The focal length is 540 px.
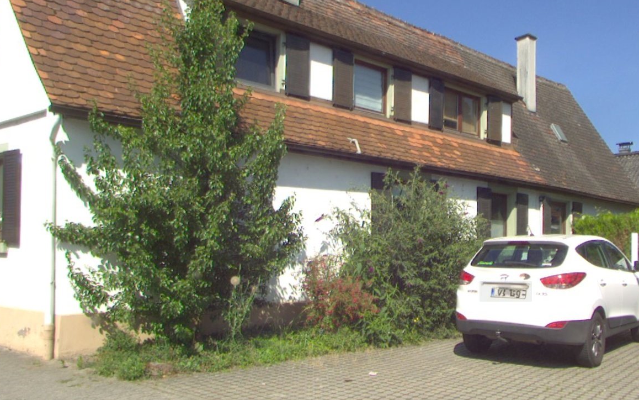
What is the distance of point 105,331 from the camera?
7.43 m

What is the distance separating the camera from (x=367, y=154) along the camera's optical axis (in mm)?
10058

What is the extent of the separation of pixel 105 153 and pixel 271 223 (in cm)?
235

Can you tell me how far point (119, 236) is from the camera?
7.02 m

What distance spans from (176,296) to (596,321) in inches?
214

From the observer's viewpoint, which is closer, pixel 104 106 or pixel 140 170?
pixel 140 170

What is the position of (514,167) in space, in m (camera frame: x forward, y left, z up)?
(13.49, -4.95, 0.79)

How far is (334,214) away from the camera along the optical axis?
970 centimetres

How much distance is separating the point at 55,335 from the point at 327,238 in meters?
4.48

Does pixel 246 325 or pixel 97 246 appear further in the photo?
pixel 97 246

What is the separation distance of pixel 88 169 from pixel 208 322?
2.67 m

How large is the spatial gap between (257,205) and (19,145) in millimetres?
3698

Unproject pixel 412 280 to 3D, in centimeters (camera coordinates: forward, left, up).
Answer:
(862, -152, -125)

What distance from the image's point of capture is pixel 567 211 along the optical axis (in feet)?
48.5

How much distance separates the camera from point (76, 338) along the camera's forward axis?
23.8 feet

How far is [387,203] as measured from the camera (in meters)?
9.59

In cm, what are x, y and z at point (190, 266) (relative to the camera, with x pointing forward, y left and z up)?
(632, 146, -73)

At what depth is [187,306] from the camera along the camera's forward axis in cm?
719

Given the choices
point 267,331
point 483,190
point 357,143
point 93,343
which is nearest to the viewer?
point 93,343

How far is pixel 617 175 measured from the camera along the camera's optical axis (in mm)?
17984

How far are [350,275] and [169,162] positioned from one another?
3.58 metres

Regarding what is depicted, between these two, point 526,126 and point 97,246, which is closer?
point 97,246

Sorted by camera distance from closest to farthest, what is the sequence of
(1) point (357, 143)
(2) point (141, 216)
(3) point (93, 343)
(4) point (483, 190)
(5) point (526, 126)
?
(2) point (141, 216) → (3) point (93, 343) → (1) point (357, 143) → (4) point (483, 190) → (5) point (526, 126)
